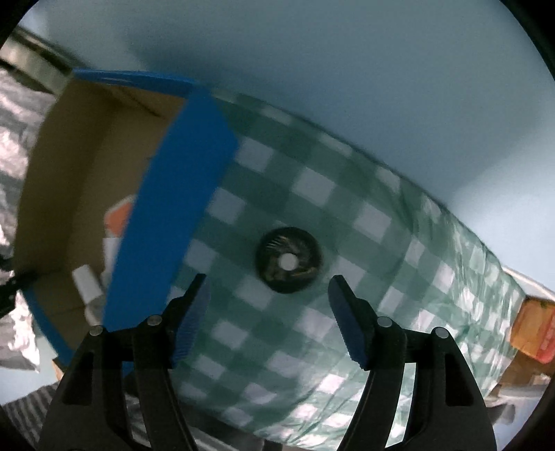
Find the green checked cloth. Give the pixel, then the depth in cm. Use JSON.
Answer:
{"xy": [364, 215], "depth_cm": 20.0}

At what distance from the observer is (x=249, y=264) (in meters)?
0.209

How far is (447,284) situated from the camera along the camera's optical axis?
7.22 inches

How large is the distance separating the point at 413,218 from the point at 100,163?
414mm

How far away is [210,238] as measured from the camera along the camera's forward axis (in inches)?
8.43

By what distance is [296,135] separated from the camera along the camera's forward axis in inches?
8.25

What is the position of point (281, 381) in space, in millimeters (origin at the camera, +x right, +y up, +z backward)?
(13, -180, -199)

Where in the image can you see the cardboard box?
[69, 166]

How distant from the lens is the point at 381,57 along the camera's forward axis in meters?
0.082

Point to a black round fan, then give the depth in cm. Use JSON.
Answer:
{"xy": [289, 259], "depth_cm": 17.9}

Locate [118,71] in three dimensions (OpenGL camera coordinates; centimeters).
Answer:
(-13.3, 13.5, -11.4)

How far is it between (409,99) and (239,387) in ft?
1.056

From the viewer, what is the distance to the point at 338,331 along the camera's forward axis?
197mm

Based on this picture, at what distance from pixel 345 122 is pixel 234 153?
11.3cm

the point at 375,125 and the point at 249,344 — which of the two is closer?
the point at 375,125

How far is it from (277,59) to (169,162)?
0.113 m

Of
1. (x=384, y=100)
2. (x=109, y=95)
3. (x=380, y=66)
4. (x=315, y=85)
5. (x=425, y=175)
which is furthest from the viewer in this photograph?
(x=109, y=95)

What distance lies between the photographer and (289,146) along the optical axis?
0.210 metres

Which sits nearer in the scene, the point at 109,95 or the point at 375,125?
the point at 375,125

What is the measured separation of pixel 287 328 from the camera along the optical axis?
20.2 cm
